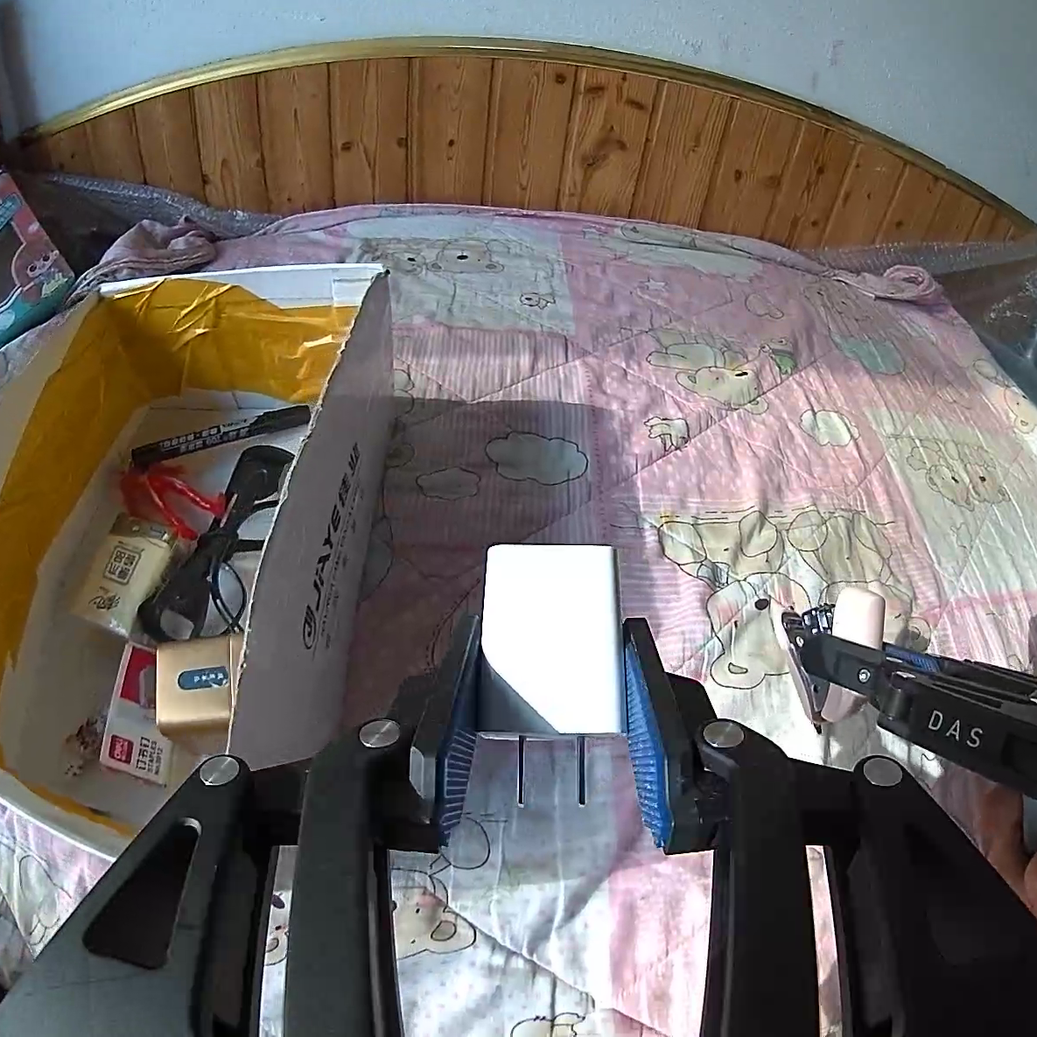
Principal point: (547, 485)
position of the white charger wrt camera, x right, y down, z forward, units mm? (0, 30, 110)
